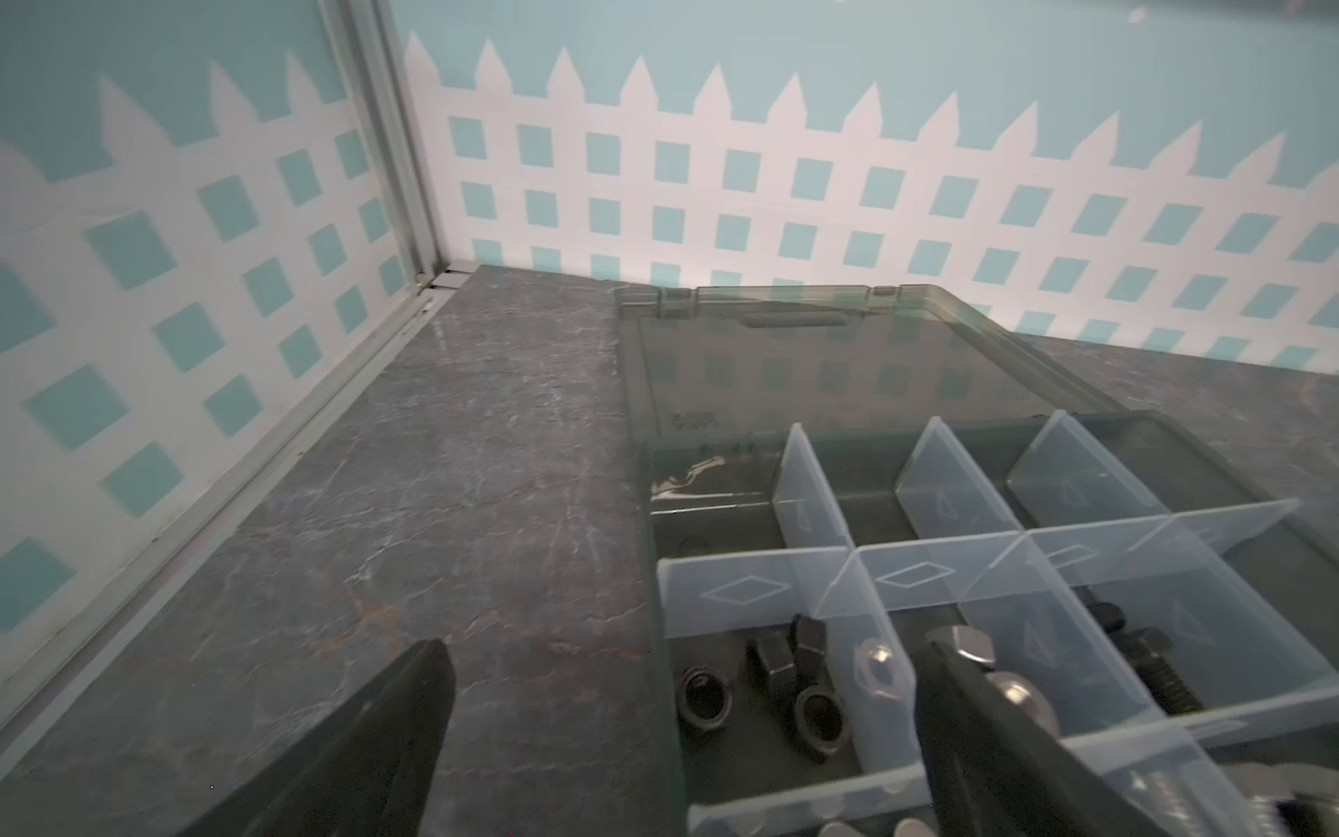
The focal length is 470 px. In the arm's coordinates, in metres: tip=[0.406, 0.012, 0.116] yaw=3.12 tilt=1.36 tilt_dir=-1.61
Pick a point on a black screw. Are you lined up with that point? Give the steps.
Black screw: pixel (1160, 670)
Spot straight below the gripper: (650, 817)
Gap right in the picture: about 0.204 m
Gap up in the picture: about 0.041 m
Picture right, in the arm's axes = (cos(yaw), sin(yaw)) = (cos(3.12), sin(3.12)) = (-1.000, 0.022)
Picture up, in the arm's axes = (-sin(yaw), cos(yaw)) = (-0.022, -1.000)
Move = gap right * picture right + gap up * picture up = 0.204 * (-1.000, 0.022) + 0.041 * (-0.022, -1.000) = (-0.205, -0.037) m
Target = tip + move = (0.406, 0.012) + (-0.205, -0.037) = (0.201, -0.025) m
Length of the move = sqrt((-0.205)^2 + (-0.037)^2) = 0.208 m
Lined up (within 0.02 m)? 0.208 >= 0.02, so no
